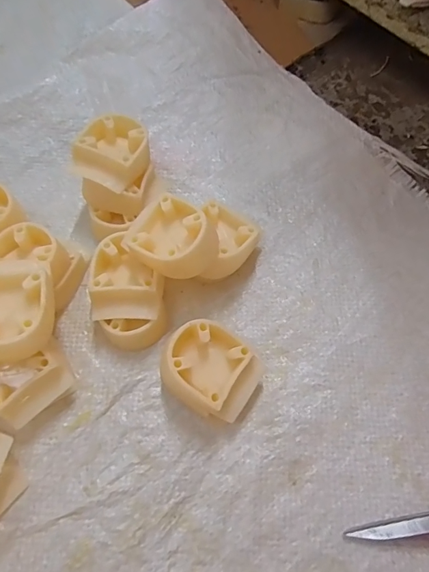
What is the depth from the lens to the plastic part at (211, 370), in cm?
26.0
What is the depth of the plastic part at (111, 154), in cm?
30.2
